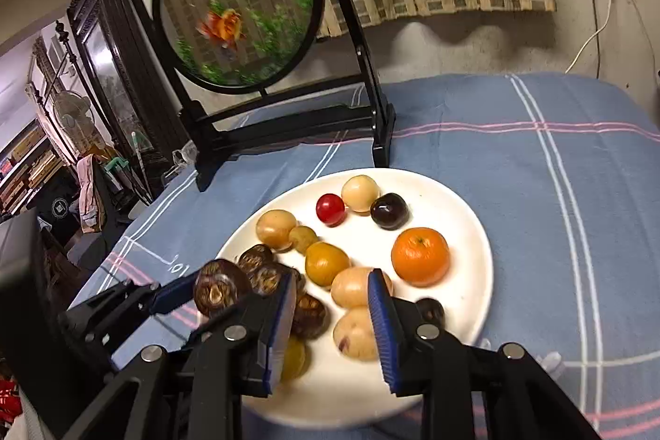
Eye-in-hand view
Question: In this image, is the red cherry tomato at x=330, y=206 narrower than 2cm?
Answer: No.

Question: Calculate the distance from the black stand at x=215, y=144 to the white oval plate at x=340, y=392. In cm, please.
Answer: About 49.3cm.

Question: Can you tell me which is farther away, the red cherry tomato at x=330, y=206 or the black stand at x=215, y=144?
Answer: The black stand.

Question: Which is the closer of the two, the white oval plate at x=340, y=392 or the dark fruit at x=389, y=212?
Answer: The white oval plate.

